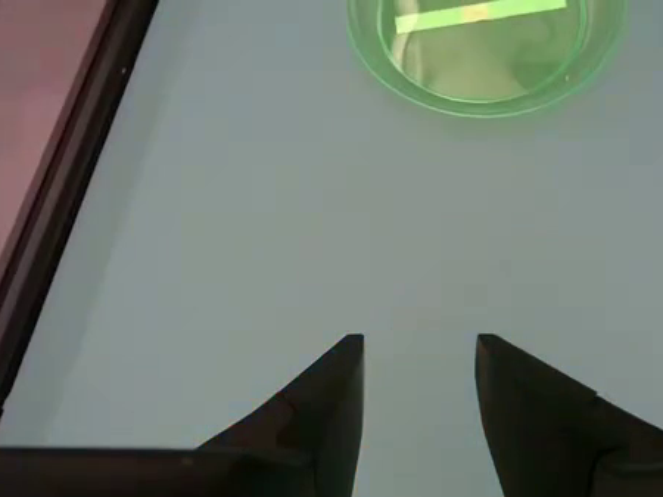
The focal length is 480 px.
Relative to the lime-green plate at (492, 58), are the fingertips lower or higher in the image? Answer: Lower.
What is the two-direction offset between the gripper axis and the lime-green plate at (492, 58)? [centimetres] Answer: 5.6 centimetres to the right, 7.6 centimetres up.
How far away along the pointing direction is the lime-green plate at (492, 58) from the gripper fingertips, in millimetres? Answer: Around 196 millimetres.
